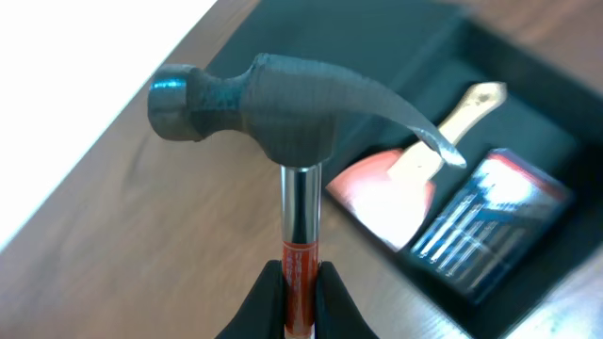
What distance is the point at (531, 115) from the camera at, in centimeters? The camera is 29.1 cm from the point at (531, 115).
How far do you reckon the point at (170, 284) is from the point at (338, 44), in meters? Looks like 0.365 m.
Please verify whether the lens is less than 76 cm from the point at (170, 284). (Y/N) Y
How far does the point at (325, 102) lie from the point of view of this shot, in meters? Around 0.065 m.
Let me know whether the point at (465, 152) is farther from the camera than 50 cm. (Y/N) N
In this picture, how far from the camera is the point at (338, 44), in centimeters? 36.1 cm or so.
